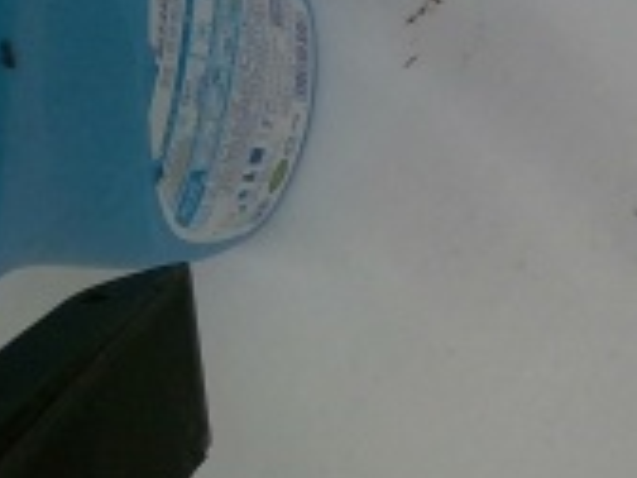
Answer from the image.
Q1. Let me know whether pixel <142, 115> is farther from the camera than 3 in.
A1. Yes

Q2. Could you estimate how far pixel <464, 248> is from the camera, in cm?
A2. Approximately 25.7 cm

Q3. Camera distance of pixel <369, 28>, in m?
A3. Approximately 0.257 m

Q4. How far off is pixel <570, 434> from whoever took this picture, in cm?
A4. Approximately 25.5 cm

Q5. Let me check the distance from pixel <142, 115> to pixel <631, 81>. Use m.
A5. Approximately 0.150 m

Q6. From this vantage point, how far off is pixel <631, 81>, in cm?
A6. Approximately 24.0 cm

